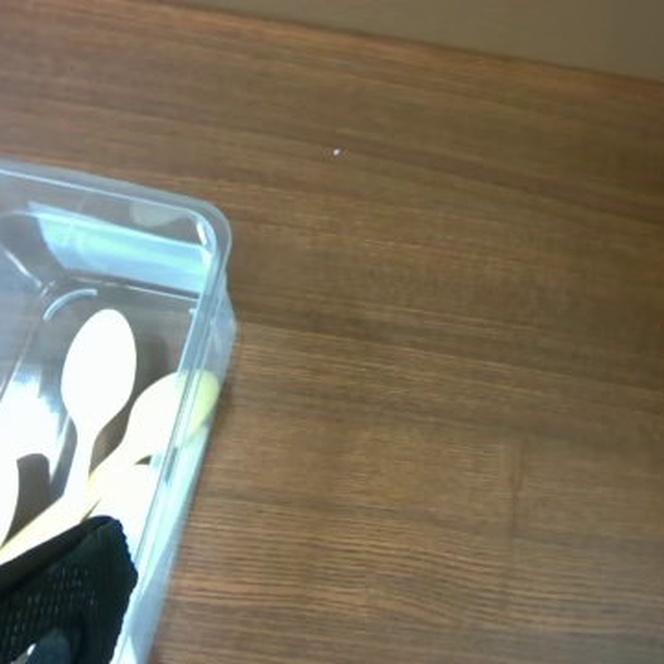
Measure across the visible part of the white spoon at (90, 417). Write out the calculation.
Physical span ~ 10.0 cm
Opposite edges: (77, 502), (109, 309)
Apparent span = sqrt((109 - 77)**2 + (502 - 309)**2) = 196 px
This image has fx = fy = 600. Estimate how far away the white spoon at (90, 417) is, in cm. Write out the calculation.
Distance from the camera = focal length * physical span / apparent span = 600 * 10.0 / 196 = 30.6 cm
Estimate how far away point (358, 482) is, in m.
0.33
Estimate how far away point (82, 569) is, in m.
0.08
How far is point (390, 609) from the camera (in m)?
0.31
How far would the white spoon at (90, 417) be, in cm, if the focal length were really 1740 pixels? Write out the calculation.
Distance from the camera = focal length * physical span / apparent span = 1740 * 10.0 / 196 = 88.8 cm
